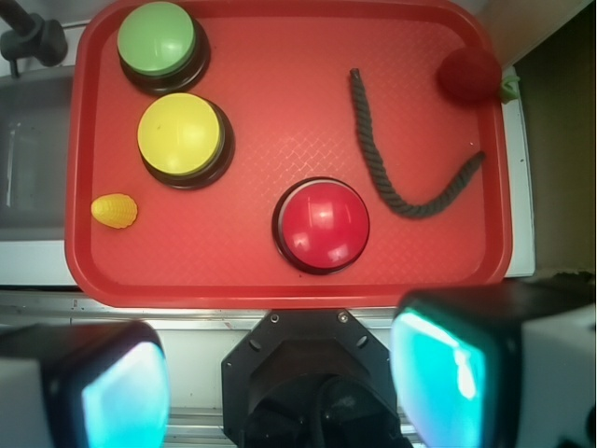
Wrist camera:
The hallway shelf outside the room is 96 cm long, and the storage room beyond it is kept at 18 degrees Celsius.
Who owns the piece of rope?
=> I can't tell from the photo who owns the rope.
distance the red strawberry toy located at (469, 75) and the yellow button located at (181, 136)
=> 262 mm.
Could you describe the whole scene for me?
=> A red tray holds green, yellow and red dome buttons, along with a curved dark rope, a yellow corn-shaped item and a round red item with a green top. A grey sink with a dark tap is partly visible on the left, and a brownish area lies to the right. Gripper parts with a bluish glow reach in from the bottom.
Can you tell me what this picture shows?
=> It shows a tray seen from above holding three round push buttons, a piece of dark rope and a couple of small food-like items, with parts of a gripper at the bottom edge.
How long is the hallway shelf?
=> The hallway shelf is 96 cm long.
